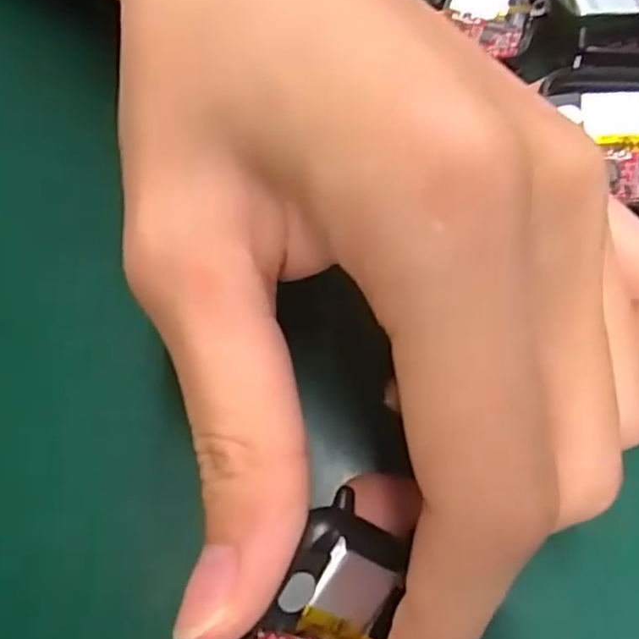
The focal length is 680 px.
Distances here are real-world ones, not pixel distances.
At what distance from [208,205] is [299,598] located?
0.220 ft

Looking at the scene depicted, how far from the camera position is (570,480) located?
10.9cm

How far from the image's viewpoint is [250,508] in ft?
0.342

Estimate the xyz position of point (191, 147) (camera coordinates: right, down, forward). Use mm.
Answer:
(-21, -28, 114)

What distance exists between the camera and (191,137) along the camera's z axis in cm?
11.4

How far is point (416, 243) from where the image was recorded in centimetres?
9.1

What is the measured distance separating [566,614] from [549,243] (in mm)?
468

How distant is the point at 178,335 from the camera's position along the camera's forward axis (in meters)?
0.113

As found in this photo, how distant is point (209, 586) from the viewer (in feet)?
0.338

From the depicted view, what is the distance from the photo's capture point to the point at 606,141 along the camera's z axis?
17.5 cm

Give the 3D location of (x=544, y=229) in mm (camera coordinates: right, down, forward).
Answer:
(33, -13, 101)

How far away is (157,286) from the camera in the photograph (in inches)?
4.46

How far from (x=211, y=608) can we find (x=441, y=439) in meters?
0.044

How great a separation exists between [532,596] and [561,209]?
0.461 metres

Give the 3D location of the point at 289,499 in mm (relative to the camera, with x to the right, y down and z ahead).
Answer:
(-5, 29, 106)

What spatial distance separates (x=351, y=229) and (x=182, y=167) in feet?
0.114

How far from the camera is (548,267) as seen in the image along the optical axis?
0.103m
